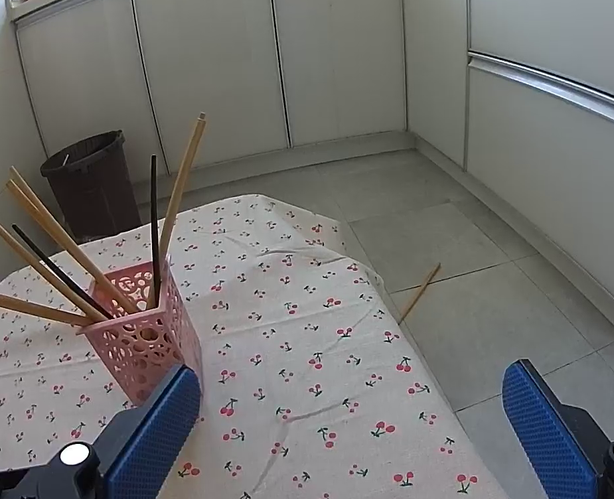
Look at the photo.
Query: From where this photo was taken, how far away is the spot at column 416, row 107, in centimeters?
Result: Maybe 123.0 cm.
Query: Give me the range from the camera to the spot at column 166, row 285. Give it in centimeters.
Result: It's roughly 30.4 cm from the lens.
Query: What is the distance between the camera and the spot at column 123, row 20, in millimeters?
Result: The depth is 978 mm.
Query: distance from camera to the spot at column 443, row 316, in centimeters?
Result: Estimated at 72.7 cm.
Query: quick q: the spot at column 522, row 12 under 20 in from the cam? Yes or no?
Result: no
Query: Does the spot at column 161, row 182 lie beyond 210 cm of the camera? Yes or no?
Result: no
